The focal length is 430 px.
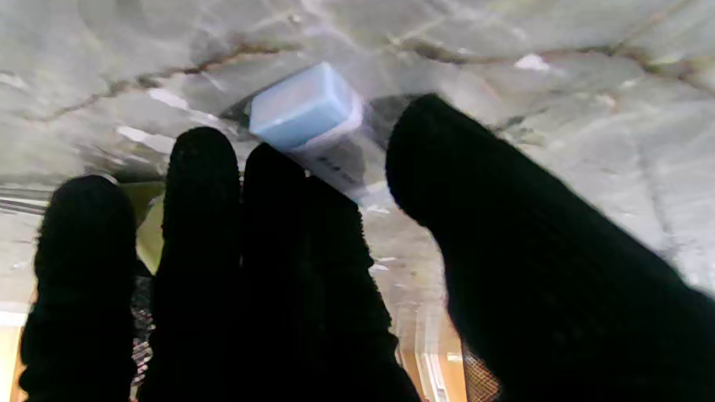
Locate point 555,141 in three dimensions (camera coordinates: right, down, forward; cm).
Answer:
(5.0, -1.5, 12.0)

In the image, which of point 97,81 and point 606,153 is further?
point 606,153

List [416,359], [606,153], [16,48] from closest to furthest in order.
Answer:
1. [16,48]
2. [606,153]
3. [416,359]

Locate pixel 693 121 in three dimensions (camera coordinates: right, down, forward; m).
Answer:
(0.078, -0.019, 0.113)

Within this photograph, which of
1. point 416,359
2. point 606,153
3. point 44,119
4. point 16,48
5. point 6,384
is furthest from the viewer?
point 416,359

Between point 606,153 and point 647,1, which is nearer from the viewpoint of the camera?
point 647,1

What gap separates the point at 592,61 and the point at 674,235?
133mm

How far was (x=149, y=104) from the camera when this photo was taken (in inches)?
3.77

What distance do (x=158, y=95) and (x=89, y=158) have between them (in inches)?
1.76

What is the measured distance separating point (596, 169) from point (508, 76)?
0.058 m

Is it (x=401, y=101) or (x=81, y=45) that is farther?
(x=401, y=101)

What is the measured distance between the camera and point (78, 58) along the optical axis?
81 mm

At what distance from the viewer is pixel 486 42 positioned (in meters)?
0.085

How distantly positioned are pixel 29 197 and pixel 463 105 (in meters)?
0.153

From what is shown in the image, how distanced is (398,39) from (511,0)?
0.063 feet

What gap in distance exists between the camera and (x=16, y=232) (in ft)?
0.584

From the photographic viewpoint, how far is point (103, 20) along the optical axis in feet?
0.239

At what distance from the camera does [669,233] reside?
18.9 cm

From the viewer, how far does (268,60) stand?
8.5cm

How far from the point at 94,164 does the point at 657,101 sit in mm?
148

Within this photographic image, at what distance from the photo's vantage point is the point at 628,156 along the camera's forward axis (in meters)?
0.128

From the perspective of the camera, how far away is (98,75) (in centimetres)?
8.6

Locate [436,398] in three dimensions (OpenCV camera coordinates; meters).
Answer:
(0.114, 0.296, 0.673)
